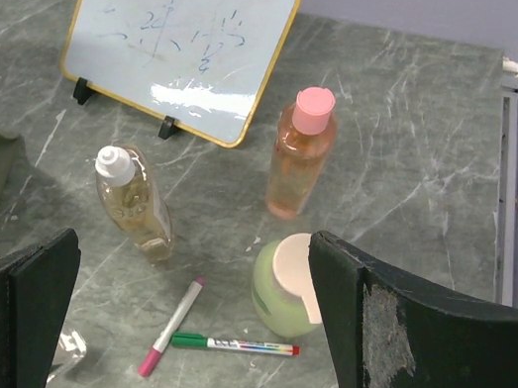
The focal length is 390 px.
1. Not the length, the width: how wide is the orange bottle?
48 millimetres
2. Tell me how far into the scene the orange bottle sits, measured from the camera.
327 millimetres
